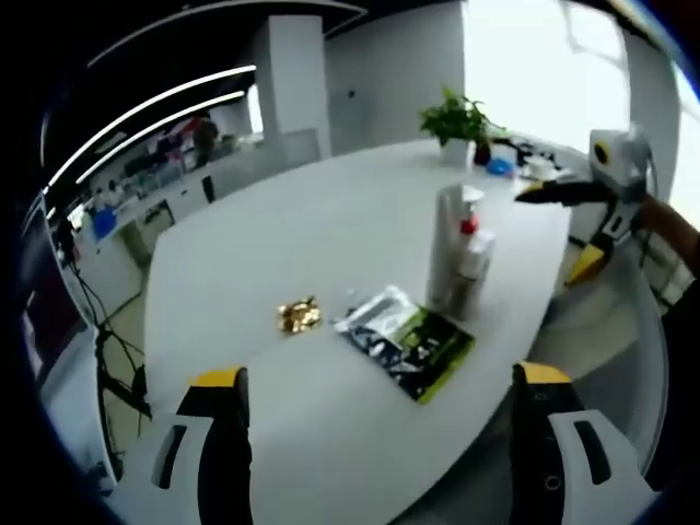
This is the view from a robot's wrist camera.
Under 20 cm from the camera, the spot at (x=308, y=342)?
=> no
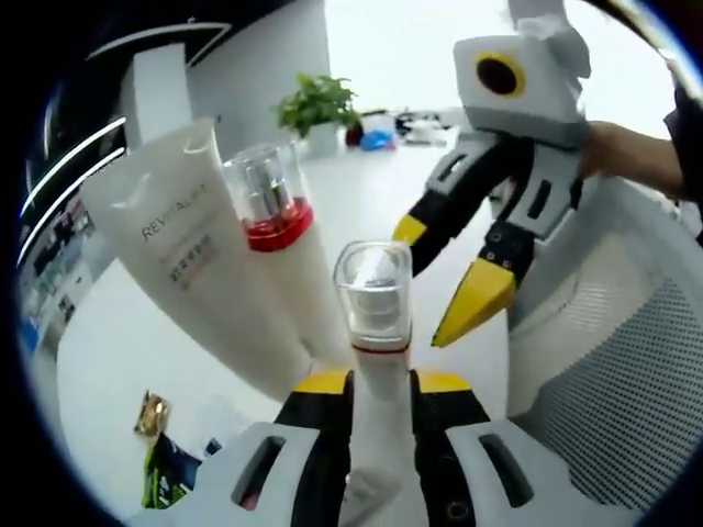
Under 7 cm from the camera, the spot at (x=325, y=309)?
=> no
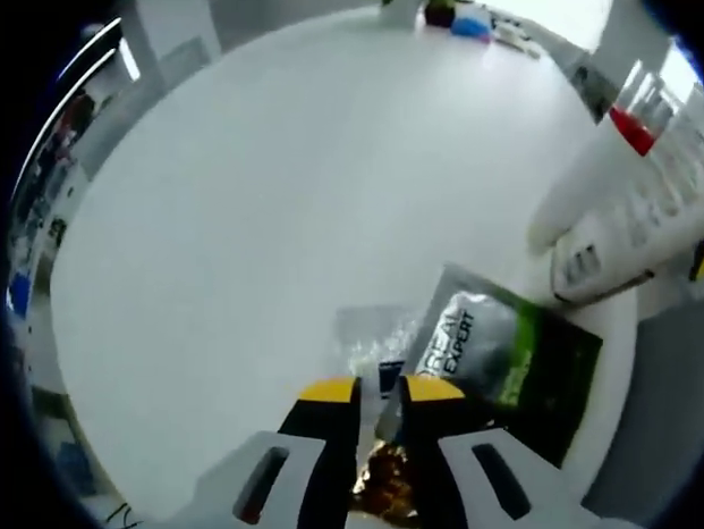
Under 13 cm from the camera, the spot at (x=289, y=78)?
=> no
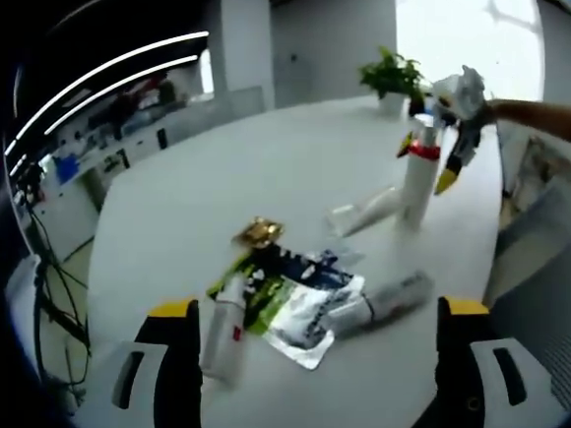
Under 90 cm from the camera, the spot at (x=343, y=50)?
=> no
